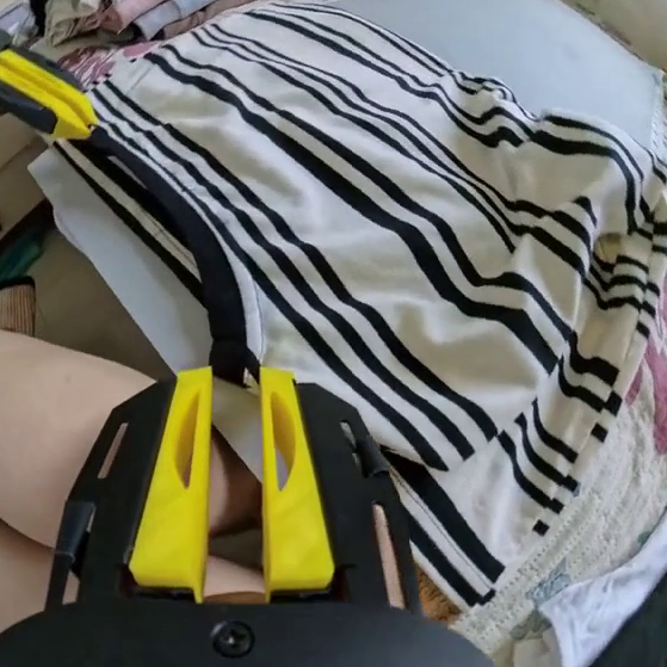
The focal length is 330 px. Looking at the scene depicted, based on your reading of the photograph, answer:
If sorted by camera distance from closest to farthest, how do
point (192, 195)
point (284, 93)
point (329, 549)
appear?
point (329, 549) → point (192, 195) → point (284, 93)

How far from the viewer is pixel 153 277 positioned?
0.717 feet

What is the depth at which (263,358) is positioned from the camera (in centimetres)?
20.9

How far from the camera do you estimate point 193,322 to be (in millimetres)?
212

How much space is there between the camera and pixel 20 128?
0.508 m

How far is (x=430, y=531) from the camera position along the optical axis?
19.4cm

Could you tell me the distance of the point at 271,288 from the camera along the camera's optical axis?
228 millimetres

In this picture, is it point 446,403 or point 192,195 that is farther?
point 192,195

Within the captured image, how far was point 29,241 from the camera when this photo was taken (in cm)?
76.2

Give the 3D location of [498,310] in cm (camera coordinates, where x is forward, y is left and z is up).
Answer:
(21.4, -10.9, 1.7)

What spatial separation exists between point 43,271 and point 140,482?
46.97 inches

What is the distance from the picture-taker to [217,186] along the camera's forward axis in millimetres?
252

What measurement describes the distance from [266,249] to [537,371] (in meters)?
0.198

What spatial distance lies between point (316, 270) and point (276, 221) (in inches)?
2.00

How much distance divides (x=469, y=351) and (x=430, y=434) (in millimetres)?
58

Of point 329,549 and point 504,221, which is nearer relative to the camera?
point 329,549

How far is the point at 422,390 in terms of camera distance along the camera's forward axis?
214 mm

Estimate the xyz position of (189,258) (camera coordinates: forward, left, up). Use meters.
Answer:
(0.227, 0.102, 0.057)

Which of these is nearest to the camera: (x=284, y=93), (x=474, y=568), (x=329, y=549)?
(x=329, y=549)

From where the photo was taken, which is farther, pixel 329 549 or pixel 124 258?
pixel 124 258

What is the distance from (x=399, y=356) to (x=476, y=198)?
159mm

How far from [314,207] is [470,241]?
0.122 metres

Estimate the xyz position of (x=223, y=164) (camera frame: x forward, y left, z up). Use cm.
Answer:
(26.1, 8.5, 14.8)
